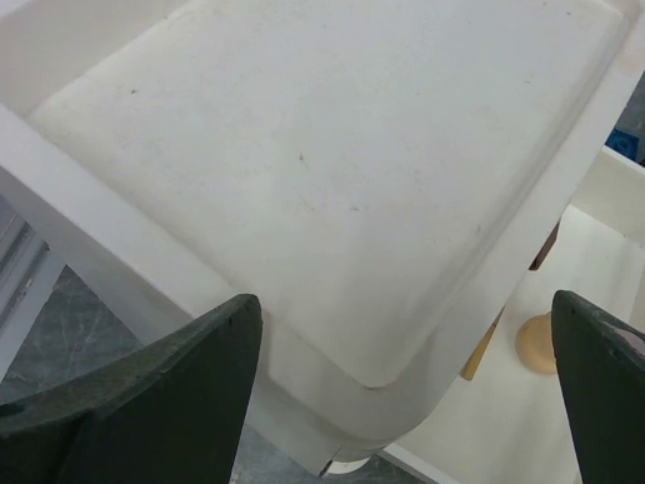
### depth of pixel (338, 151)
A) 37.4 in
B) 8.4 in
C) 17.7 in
B

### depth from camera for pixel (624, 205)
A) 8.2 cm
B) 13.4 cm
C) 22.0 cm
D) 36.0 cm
D

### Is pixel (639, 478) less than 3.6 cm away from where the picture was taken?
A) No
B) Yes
A

